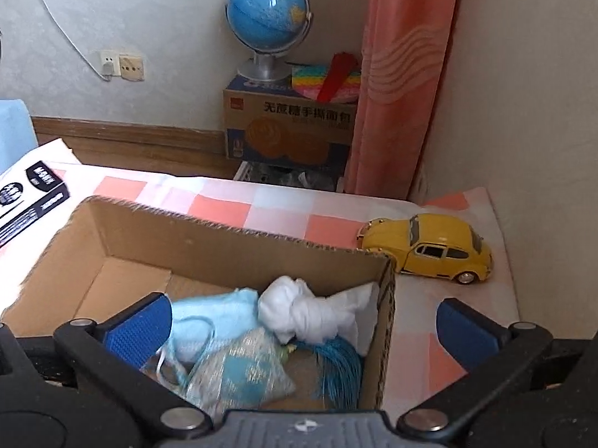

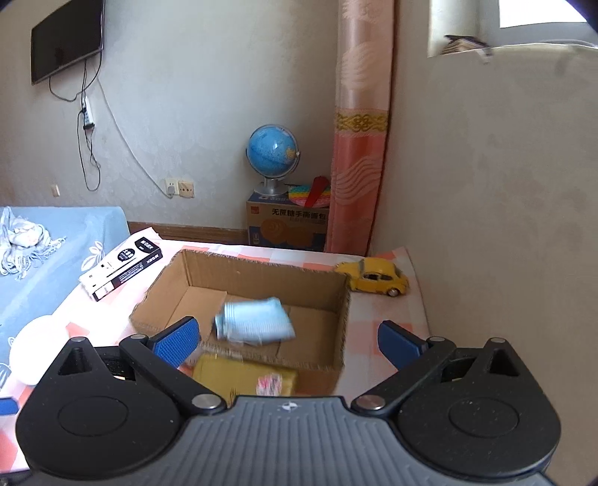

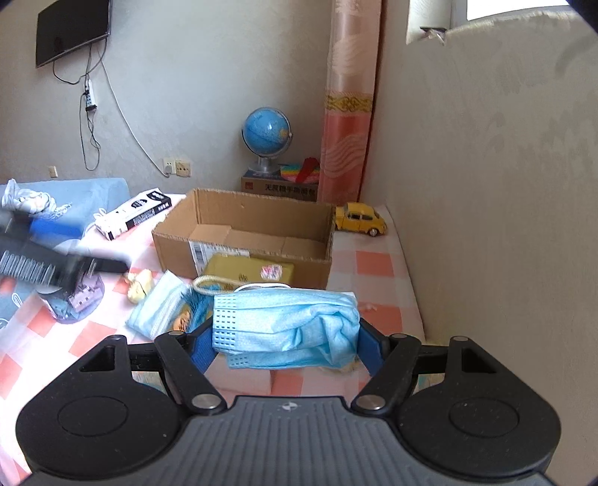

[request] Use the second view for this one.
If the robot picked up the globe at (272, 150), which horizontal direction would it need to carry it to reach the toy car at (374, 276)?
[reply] right
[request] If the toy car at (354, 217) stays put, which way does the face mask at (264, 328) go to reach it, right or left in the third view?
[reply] right
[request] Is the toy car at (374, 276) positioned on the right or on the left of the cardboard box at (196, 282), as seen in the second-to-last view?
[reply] right
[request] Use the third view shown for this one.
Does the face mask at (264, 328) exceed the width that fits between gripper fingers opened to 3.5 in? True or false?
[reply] false
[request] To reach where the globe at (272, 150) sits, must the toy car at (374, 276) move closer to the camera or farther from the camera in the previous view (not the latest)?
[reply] farther
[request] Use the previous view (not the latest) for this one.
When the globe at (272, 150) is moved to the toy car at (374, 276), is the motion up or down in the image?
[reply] down
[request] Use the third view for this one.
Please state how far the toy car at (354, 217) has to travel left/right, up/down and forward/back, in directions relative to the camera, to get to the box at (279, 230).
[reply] 5.0 in left, then 1.0 in down, then 1.0 in back
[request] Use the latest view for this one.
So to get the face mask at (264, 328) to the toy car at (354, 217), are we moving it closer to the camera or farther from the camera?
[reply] farther
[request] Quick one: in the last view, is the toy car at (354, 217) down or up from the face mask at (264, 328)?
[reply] up
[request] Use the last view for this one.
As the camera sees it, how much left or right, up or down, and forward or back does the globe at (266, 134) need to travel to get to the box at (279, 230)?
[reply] 3.1 in right, then 17.8 in down, then 23.8 in back
